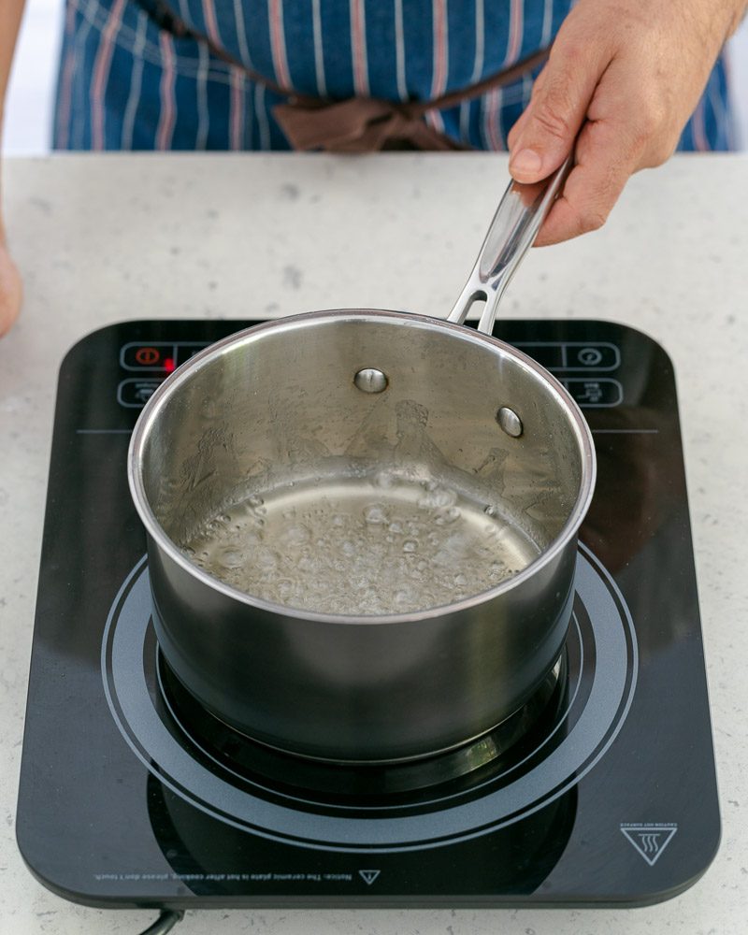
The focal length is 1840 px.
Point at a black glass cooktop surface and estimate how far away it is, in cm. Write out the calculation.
Pixel: (404, 820)
Edge pixels: (28, 702), (701, 685)
Size in pixels = √((701 − 28)² + (702 − 685)²) = 673 px
Physical size ≈ 25.2 cm
Distance from the camera = focal length × physical size / size in pixels = 1840 × 25.2 / 673 = 68.9 cm
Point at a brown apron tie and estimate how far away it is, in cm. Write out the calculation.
Pixel: (381, 118)
Edge pixels: (286, 135), (544, 60)
Size in pixels = √((544 − 286)² + (135 − 60)²) = 269 px
Physical size ≈ 14.7 cm
Distance from the camera = focal length × physical size / size in pixels = 1840 × 14.7 / 269 = 100.6 cm
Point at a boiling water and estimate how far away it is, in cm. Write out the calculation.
Pixel: (362, 546)
Edge pixels: (185, 546), (536, 546)
Size in pixels = 536 − 185 = 351 px
Physical size ≈ 15.0 cm
Distance from the camera = focal length × physical size / size in pixels = 1840 × 15.0 / 351 = 78.6 cm
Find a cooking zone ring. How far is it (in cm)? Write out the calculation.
Pixel: (381, 821)
Edge pixels: (131, 746), (621, 724)
Size in pixels = √((621 − 131)² + (746 − 724)²) = 490 px
Physical size ≈ 18.3 cm
Distance from the camera = focal length × physical size / size in pixels = 1840 × 18.3 / 490 = 68.7 cm
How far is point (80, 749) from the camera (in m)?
0.687
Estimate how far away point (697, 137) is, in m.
1.128
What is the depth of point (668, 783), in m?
0.675
